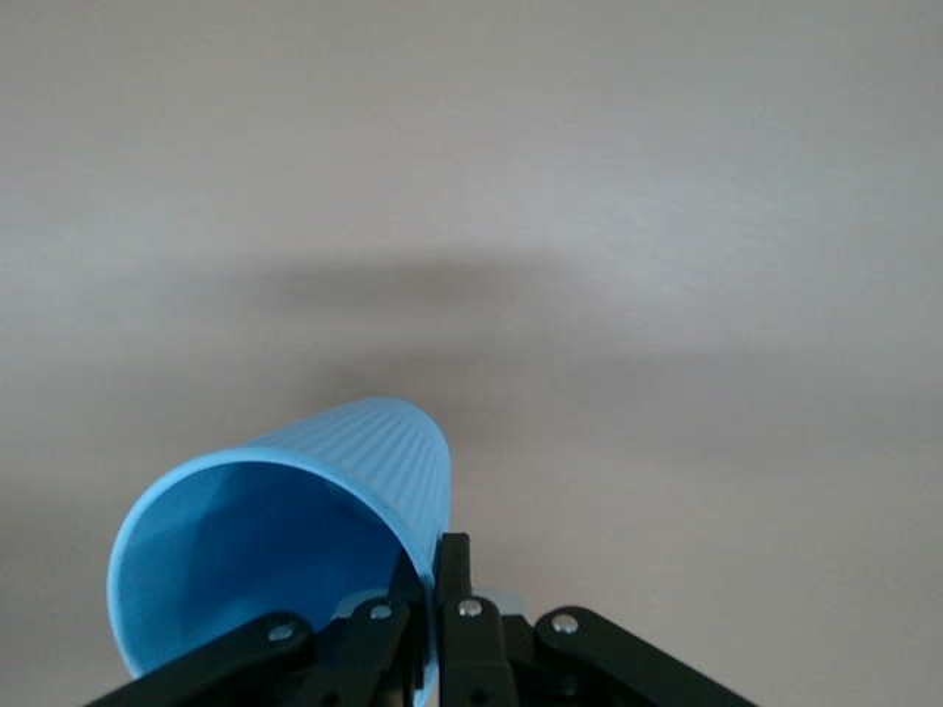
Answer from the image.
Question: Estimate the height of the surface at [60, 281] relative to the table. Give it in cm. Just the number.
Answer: 0.0

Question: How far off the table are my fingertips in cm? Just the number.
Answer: 20.1

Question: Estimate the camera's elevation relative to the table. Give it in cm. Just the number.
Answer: 35.0

